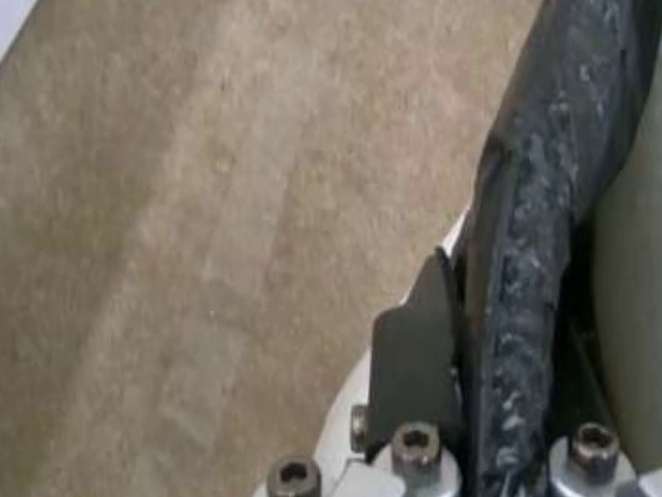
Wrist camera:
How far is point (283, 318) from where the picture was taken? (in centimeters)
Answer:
About 53.2cm.
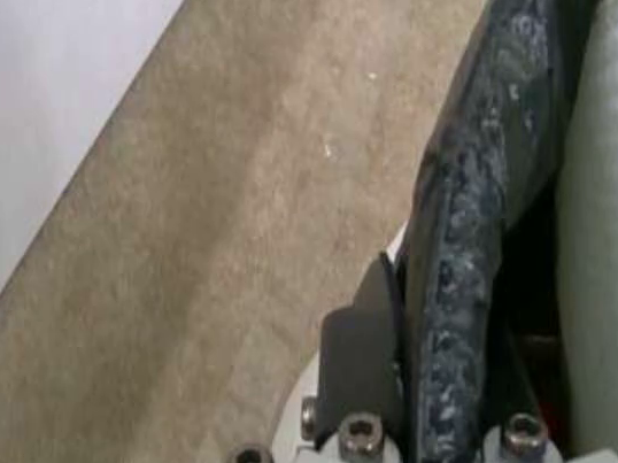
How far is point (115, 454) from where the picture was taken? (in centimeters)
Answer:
About 46.5cm.
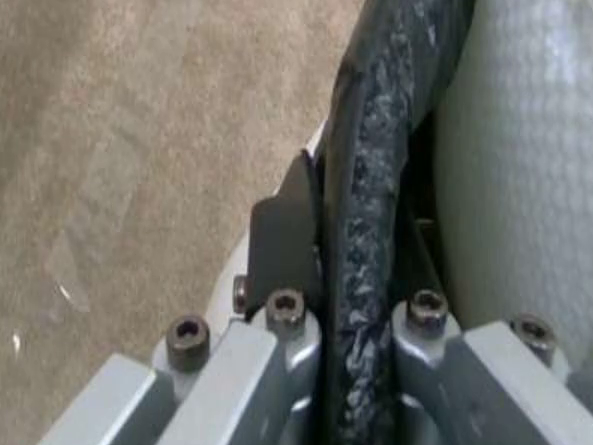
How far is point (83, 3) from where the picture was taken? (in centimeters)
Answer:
About 52.0cm.
